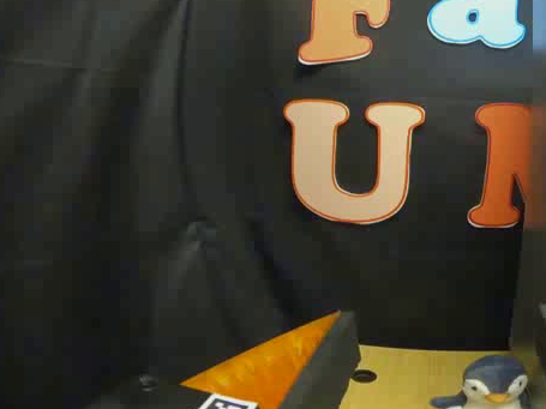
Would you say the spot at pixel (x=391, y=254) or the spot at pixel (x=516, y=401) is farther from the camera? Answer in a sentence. The spot at pixel (x=391, y=254) sits farther back.
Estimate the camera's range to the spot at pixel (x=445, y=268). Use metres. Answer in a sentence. I'd say 0.810 m.
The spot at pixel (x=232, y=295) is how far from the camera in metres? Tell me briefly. Depth: 1.045 m.
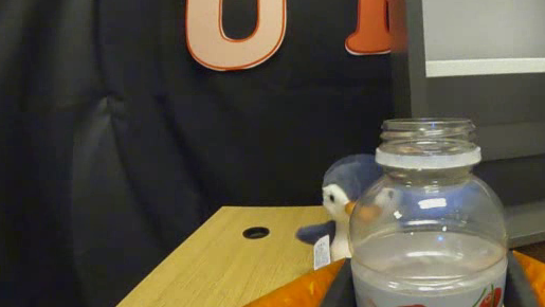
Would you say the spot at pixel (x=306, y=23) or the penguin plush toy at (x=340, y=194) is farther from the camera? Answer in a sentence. The spot at pixel (x=306, y=23) sits farther back.
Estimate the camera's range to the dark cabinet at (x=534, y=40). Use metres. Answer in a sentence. I'd say 0.435 m.
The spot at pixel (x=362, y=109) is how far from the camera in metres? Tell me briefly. Depth: 0.737 m.
